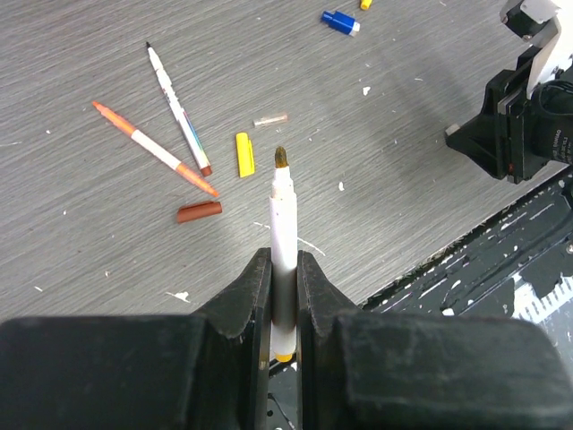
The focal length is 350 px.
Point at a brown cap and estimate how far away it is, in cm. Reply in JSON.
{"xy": [209, 208], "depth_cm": 32.5}
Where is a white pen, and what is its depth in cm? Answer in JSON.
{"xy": [198, 151], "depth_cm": 32.5}
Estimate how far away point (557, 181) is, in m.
0.419
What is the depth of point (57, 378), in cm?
3.1
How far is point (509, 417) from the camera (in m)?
0.029
